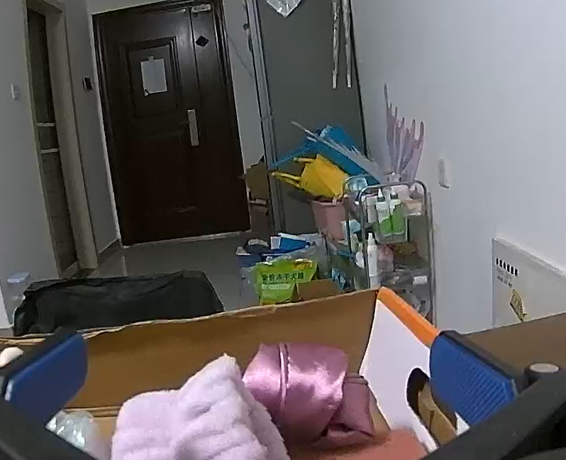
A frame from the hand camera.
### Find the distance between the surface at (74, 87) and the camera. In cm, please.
Estimated at 376 centimetres.

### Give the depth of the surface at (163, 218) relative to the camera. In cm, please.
It's 466 centimetres away.

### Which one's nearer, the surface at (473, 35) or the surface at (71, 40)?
Going with the surface at (473, 35).

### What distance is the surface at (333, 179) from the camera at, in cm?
The surface at (333, 179) sits about 242 centimetres away.

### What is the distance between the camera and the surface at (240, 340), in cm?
It's 35 centimetres away.

